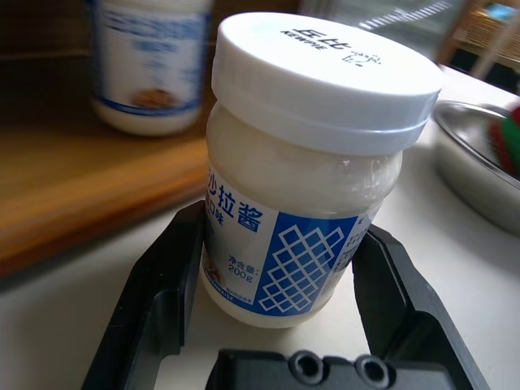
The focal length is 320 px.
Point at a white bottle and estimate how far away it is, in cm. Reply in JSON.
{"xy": [149, 42], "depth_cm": 14.3}
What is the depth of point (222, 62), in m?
0.07
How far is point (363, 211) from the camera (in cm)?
7.9
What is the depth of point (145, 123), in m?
0.17
